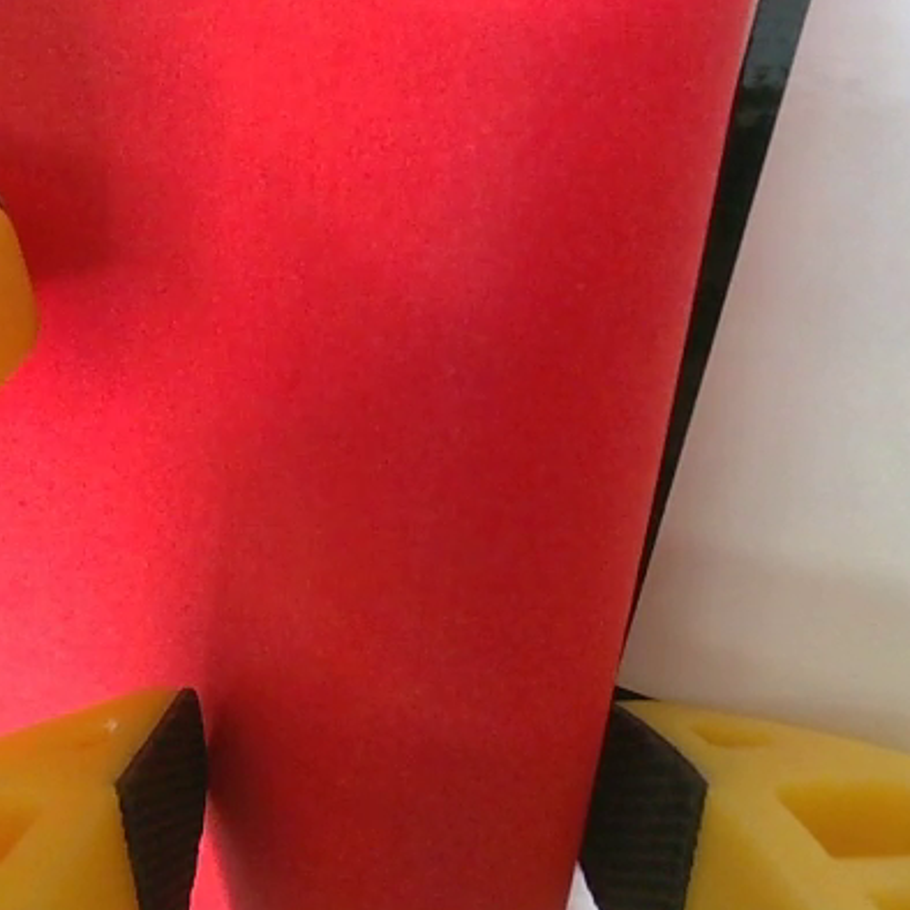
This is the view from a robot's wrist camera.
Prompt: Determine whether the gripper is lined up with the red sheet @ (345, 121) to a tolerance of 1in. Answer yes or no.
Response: no

